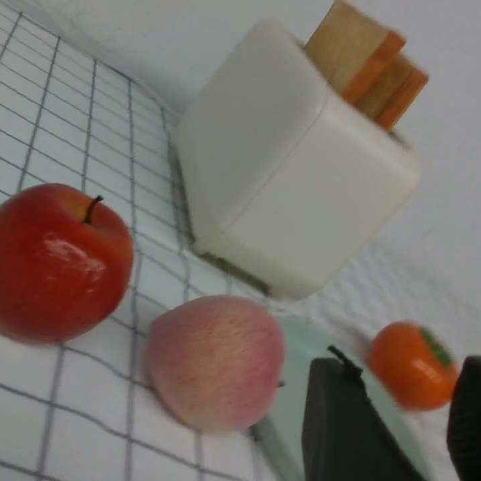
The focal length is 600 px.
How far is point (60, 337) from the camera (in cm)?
29.0
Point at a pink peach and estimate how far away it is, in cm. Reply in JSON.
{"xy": [214, 361], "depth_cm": 31.1}
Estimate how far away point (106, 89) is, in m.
0.687
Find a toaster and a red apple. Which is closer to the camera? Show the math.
Toaster: at (292, 161), depth: about 44.4 cm
Red apple: at (52, 263), depth: about 26.9 cm
Depths: 26.9 < 44.4
Answer: red apple
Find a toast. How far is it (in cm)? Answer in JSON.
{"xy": [350, 47], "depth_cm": 48.7}
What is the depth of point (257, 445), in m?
0.376
